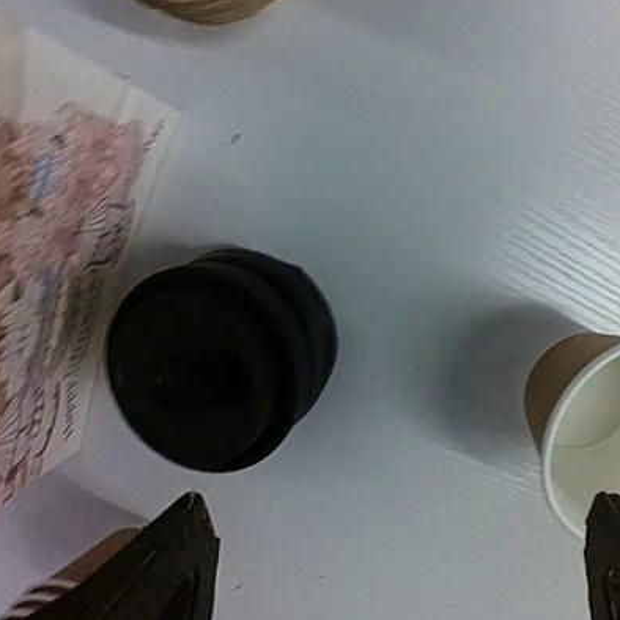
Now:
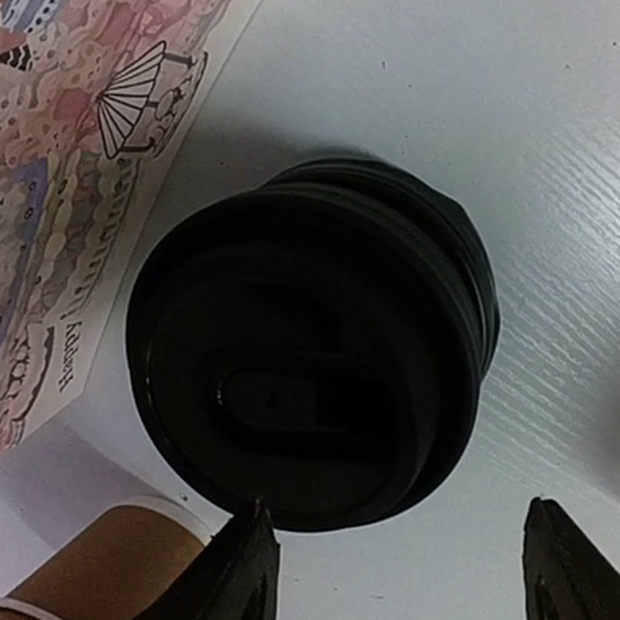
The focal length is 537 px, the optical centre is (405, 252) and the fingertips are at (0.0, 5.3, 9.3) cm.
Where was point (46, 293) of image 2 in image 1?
[54, 357]
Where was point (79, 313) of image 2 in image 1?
[74, 376]
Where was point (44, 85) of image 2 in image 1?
[51, 225]
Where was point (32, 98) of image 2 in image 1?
[45, 232]
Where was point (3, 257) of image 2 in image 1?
[32, 324]
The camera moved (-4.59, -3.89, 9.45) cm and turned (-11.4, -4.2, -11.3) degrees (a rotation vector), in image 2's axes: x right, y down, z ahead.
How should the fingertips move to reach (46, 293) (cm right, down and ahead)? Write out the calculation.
Same point in image 1: (54, 357)
Lens distortion: large, but it mostly cancels out here
Corrected for the turn = (54, 357) rotated by (11.4, 4.2, 11.3) degrees = (107, 184)
Parallax in y = 184 - 293 = -109 px
Pixels from centre = 184 - 252 = -68 px
Depth = (focal length · move down - pixels from centre · move ahead) / parallax = (537 · (-3.89) - (-68) · 9.45) / (-109) = (-2088.93 - (-642.6)) / (-109) = -1446.33 / (-109) = 13.3 cm
Right of the camera ≈ -10.5 cm
Down from the camera ≈ 1.2 cm
Offset = (right, down, depth) - fingertips = (-10.5, 1.2, 13.3) - (0.0, 5.3, 9.3) = (-10.5, -4.1, 4.0) cm
Between the fingers? no
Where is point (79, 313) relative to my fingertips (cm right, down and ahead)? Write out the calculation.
Same point in image 1: (74, 376)
Lens distortion: large, but it mostly cancels out here
Corrected for the turn = (74, 376) rotated by (11.4, 4.2, 11.3) degrees = (123, 206)
Parallax in y = 206 - 313 = -107 px
Pixels from centre = 206 - 252 = -46 px
Depth = (focal length · move down - pixels from centre · move ahead) / parallax = (537 · (-3.89) - (-46) · 9.45) / (-107) = (-2088.93 - (-434.7)) / (-107) = -1654.23 / (-107) = 15.5 cm
Right of the camera ≈ -10.8 cm
Down from the camera ≈ 2.1 cm
Offset = (right, down, depth) - fingertips = (-10.8, 2.1, 15.5) - (0.0, 5.3, 9.3) = (-10.8, -3.2, 6.2) cm
Between the fingers? no
